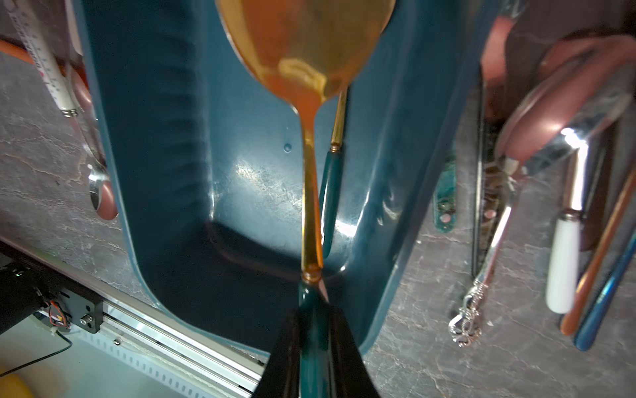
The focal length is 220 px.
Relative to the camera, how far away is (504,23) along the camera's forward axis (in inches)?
4.70

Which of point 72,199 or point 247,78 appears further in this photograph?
point 72,199

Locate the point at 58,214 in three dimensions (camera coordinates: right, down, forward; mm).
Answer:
(-286, 21, 250)

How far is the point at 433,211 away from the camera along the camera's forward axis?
0.533 feet

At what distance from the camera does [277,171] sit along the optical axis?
173 mm

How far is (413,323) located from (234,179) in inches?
7.90

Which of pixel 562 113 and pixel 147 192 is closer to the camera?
pixel 562 113

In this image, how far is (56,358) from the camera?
38.1cm

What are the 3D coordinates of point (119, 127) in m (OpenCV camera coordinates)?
(-0.108, -0.035, 0.124)

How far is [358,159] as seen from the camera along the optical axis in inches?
6.16

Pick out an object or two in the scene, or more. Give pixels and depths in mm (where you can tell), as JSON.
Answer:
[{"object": "gold-bowled spoon", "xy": [309, 165]}, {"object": "storage box", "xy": [165, 137], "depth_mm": 155}]

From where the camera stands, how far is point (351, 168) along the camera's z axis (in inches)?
6.29

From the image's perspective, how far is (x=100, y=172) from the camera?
207mm

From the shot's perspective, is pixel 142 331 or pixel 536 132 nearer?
pixel 536 132

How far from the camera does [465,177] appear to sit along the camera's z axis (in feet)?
0.502

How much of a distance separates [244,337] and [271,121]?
151 mm

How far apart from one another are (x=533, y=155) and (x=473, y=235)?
0.209 ft

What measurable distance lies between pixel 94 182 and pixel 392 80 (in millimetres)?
272
